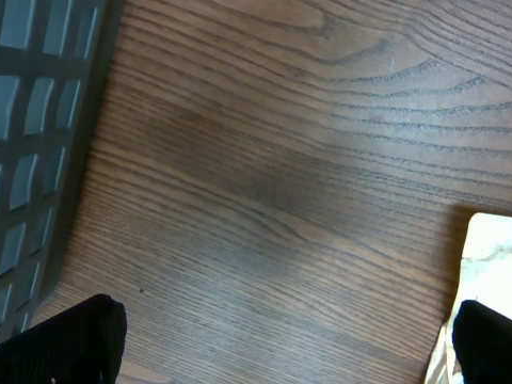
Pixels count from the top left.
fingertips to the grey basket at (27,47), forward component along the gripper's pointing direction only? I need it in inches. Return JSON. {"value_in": 2.8}
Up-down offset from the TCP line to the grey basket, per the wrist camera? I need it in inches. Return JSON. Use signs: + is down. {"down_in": -2.5}
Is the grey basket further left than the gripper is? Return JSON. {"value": true}
